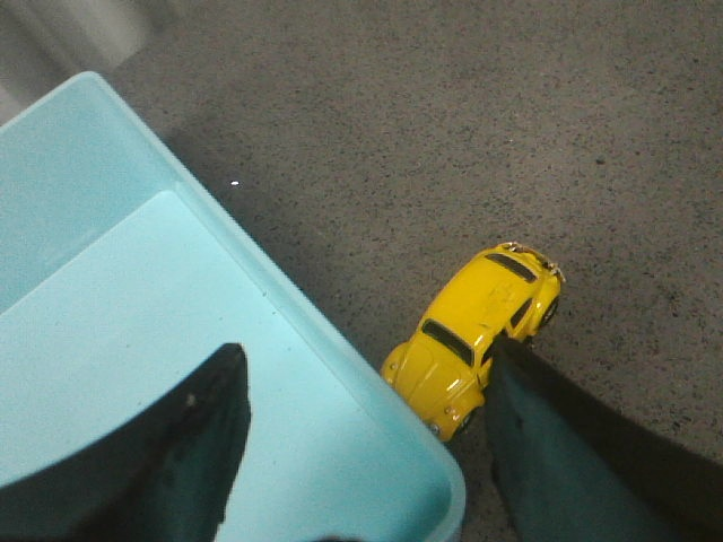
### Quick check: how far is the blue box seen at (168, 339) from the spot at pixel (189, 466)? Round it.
Approximately 26 cm.

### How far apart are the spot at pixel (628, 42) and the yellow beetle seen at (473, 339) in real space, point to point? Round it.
I get 26 cm.

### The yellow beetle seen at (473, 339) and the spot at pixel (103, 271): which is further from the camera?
My answer is the spot at pixel (103, 271).

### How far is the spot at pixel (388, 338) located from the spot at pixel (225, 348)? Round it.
19 cm

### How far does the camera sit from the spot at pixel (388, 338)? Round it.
Somewhere near 30 cm.

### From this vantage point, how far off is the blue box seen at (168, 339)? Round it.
The camera is 33 cm from the blue box seen at (168, 339).

